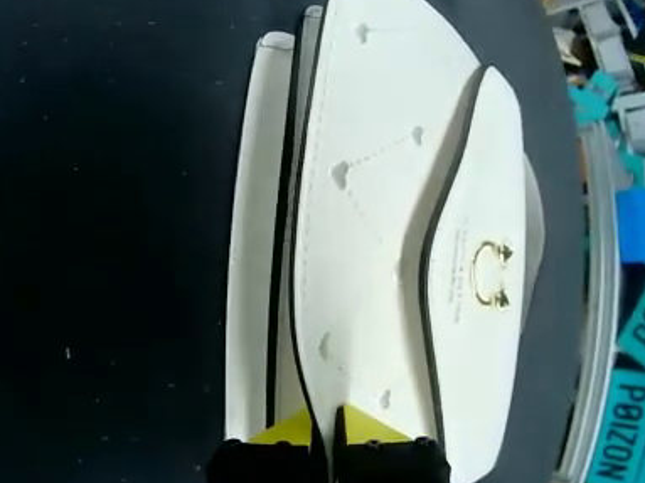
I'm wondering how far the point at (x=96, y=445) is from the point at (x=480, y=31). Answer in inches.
15.0 inches.

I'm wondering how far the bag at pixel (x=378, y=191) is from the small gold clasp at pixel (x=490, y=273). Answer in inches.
2.5 inches.

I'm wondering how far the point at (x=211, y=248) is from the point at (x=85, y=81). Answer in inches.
3.0 inches.

